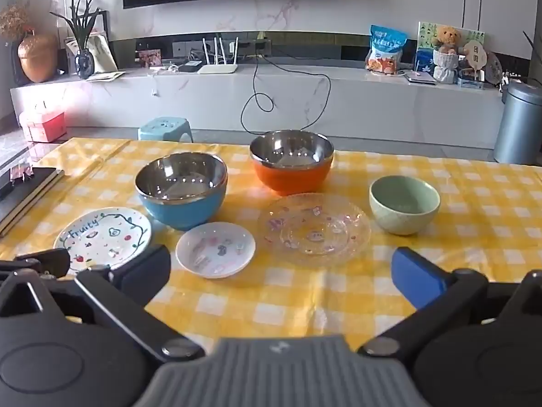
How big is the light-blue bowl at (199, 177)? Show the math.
Physical span ≈ 12.3 cm
Opposite edges: (144, 206), (227, 171)
Span in pixels = sqrt((227 - 144)^2 + (206 - 171)^2) = 90 px
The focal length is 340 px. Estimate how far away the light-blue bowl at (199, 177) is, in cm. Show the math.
Distance from the camera = focal length * physical span / span in pixels = 340 * 12.3 / 90 = 46.5 cm
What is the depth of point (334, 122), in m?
1.72
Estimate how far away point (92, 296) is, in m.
0.07
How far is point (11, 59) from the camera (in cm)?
183.5
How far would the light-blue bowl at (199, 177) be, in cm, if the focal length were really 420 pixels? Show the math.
Distance from the camera = focal length * physical span / span in pixels = 420 * 12.3 / 90 = 57.4 cm
